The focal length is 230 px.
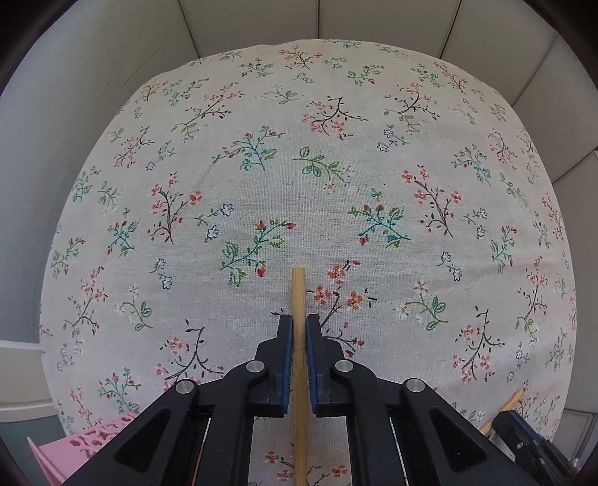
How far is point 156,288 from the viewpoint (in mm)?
138

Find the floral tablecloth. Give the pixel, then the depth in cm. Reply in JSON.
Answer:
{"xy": [299, 168], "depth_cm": 15.5}

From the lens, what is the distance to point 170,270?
0.141m

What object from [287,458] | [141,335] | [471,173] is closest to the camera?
[287,458]

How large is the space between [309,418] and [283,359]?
7.0 cm

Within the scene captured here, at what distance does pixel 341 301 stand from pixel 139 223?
0.535 feet

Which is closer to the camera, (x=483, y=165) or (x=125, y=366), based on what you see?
(x=125, y=366)

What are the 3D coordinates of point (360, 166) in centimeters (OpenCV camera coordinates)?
(4.4, -7.0, 15.5)

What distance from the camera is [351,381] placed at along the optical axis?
6.4 cm

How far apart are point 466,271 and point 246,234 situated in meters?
0.156

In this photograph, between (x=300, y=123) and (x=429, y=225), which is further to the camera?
(x=300, y=123)

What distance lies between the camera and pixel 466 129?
0.163 meters

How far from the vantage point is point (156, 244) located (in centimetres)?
14.5

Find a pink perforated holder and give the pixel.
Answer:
[93,440]

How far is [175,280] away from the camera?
0.139 m

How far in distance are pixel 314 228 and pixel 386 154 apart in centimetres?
8.6

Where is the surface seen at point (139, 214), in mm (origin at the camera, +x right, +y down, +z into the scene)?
(-131, -40, 151)

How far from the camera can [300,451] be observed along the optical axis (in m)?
0.106

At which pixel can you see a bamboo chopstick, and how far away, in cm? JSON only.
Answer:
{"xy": [299, 292], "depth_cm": 13.0}

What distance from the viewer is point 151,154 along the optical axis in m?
0.165
